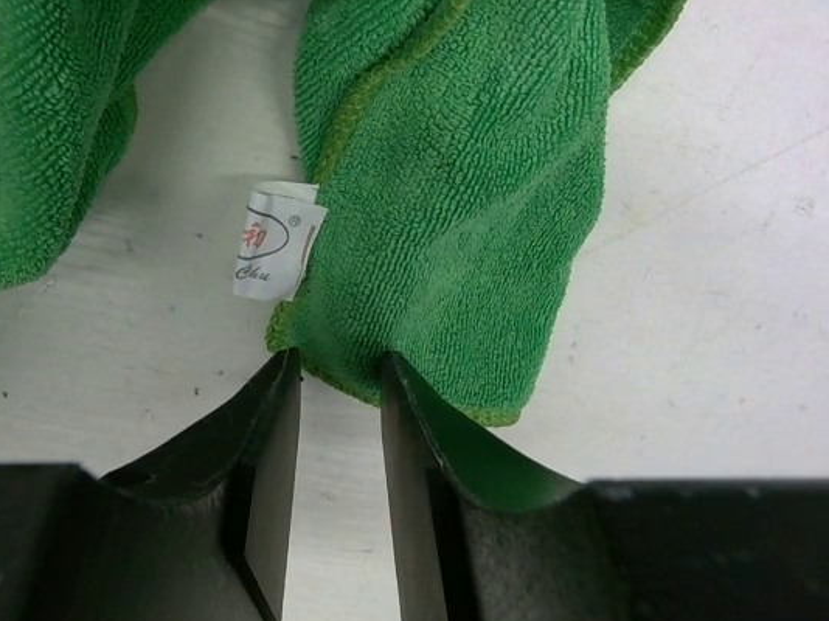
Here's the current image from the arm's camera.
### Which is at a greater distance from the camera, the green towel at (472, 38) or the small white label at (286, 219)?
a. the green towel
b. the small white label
b. the small white label

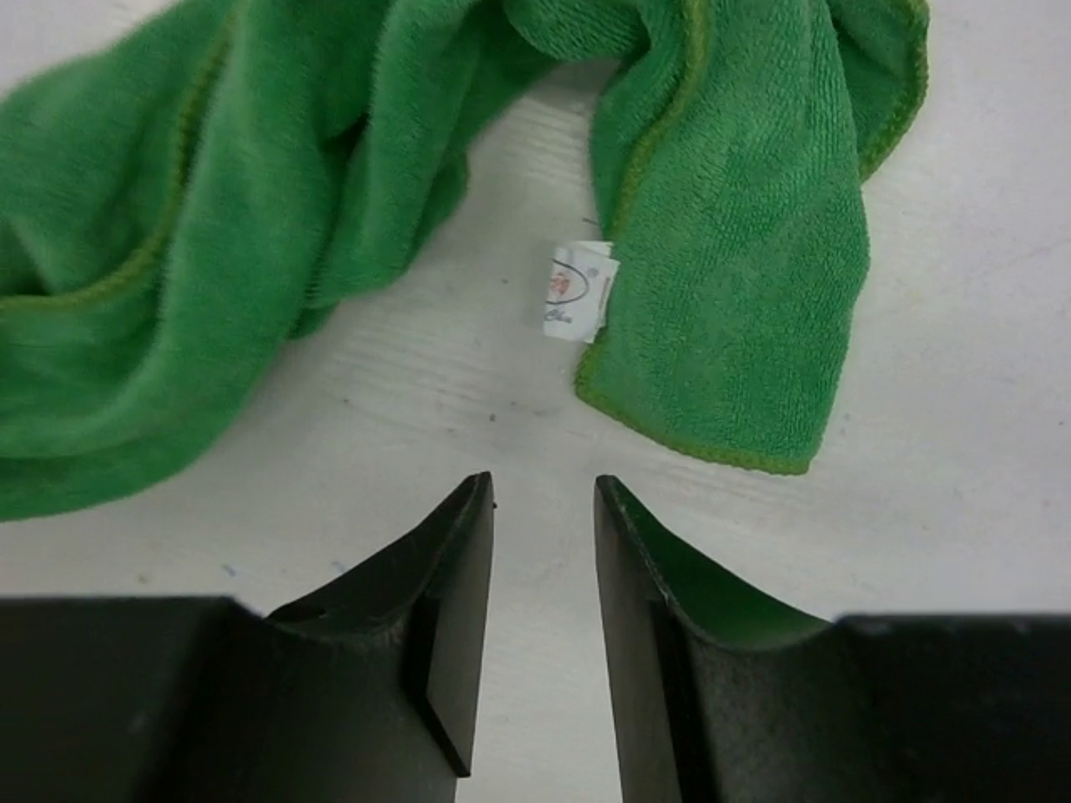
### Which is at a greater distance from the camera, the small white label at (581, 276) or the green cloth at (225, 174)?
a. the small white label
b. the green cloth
a. the small white label

